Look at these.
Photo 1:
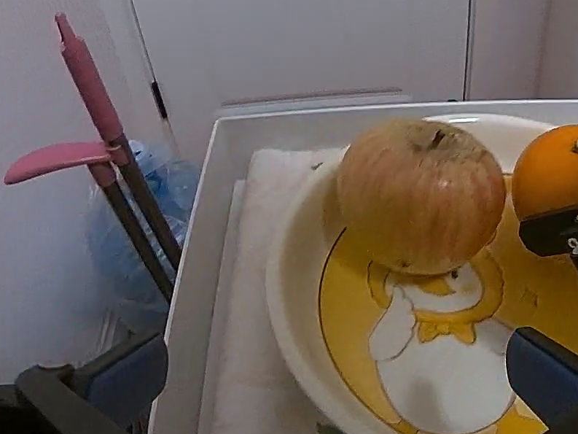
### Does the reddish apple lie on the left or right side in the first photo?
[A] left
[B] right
[B]

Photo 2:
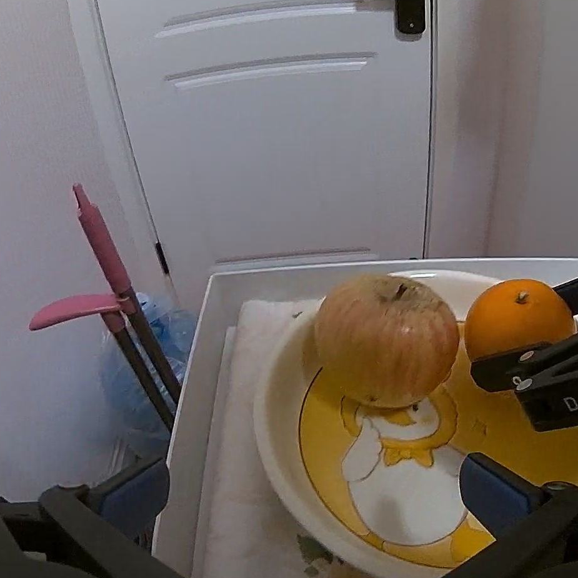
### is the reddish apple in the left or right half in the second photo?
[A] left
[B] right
[B]

